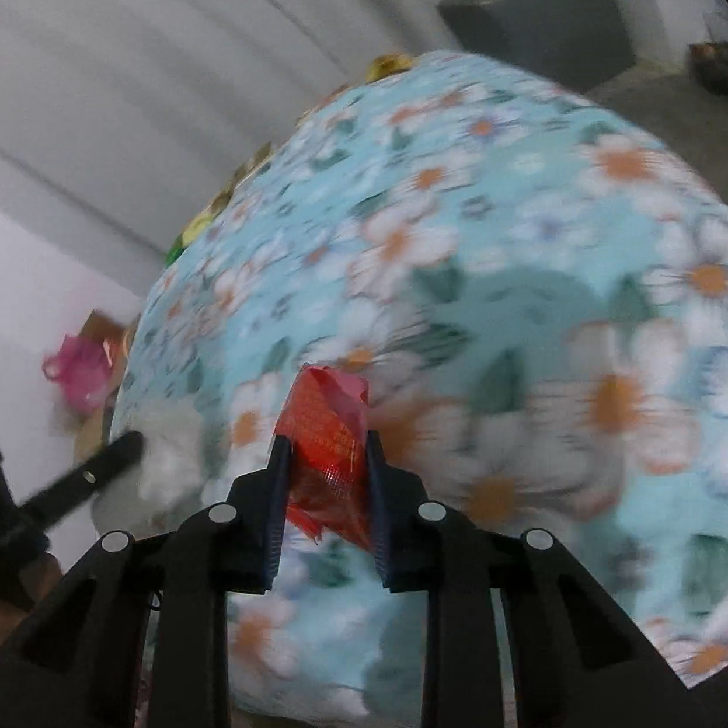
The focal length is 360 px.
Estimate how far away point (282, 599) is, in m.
0.135
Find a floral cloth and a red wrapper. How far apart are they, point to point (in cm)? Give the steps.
Floral cloth: at (568, 332), depth ≈ 11.1 cm
Red wrapper: at (322, 419), depth ≈ 11.6 cm
Difference in the image plane ≈ 9.6 cm
Depth difference = 11.6 - 11.1 = 0.5 cm
Distance = √(difference in the image plane² + depth difference²) = √(9.6² + 0.5²) = 9.6 cm
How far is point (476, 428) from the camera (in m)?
0.121
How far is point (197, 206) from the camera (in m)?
1.102
